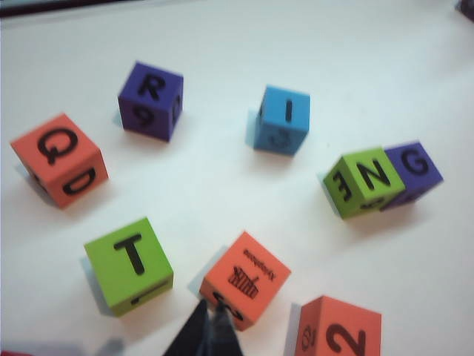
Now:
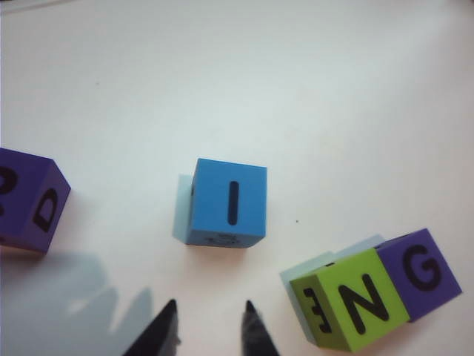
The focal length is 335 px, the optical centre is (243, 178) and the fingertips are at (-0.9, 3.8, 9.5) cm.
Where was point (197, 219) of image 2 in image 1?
[266, 117]
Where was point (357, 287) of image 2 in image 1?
[369, 165]
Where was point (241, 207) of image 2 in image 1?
[293, 114]
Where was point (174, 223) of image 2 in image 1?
[246, 136]
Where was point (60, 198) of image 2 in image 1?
[180, 105]
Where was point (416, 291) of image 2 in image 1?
[410, 174]
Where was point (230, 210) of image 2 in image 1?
[287, 114]
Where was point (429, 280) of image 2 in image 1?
[419, 170]
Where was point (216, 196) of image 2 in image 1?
[278, 106]
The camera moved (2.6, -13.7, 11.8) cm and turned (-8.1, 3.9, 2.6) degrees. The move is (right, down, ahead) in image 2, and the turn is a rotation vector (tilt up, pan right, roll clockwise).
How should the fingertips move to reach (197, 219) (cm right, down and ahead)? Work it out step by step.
Match in image 1: (266, 117)
Lens distortion: small
Corrected for the turn = (266, 117) rotated by (8.1, -3.9, -2.6) degrees = (240, 66)
Shift in y = 66 - 219 = -153 px
Pixels from centre = 66 - 178 = -112 px
Depth = (focal length * move down - pixels from centre * move ahead) / shift = (335 * (-13.7) - (-112) * 11.8) / (-153) = (-4589.5 - (-1321.6)) / (-153) = -3267.9 / (-153) = 21.4 cm
Right of the camera = (x - centre x) * depth / focal length = (197 - 243) * 21.4 / 335 = -2.9 cm
Down from the camera = (y - centre y) * depth / focal length = (219 - 178) * 21.4 / 335 = 2.6 cm
From the fingertips = (right, down, depth) - fingertips = (-2.9, 2.6, 21.4) - (-0.9, 3.8, 9.5) = (-2.0, -1.2, 11.9) cm
Between the fingers? no
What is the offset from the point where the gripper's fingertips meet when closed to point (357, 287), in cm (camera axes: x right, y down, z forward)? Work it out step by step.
Match in image 1: (369, 165)
Lens distortion: small
Corrected for the turn = (369, 165) rotated by (8.1, -3.9, -2.6) degrees = (344, 113)
Shift in y = 113 - 287 = -174 px
Pixels from centre = 113 - 178 = -65 px
Depth = (focal length * move down - pixels from centre * move ahead) / shift = (335 * (-13.7) - (-65) * 11.8) / (-174) = (-4589.5 - (-767)) / (-174) = -3822.5 / (-174) = 22.0 cm
Right of the camera = (x - centre x) * depth / focal length = (357 - 243) * 22.0 / 335 = 7.5 cm
Down from the camera = (y - centre y) * depth / focal length = (287 - 178) * 22.0 / 335 = 7.2 cm
From the fingertips = (right, down, depth) - fingertips = (7.5, 7.2, 22.0) - (-0.9, 3.8, 9.5) = (8.4, 3.4, 12.5) cm
Between the fingers? no
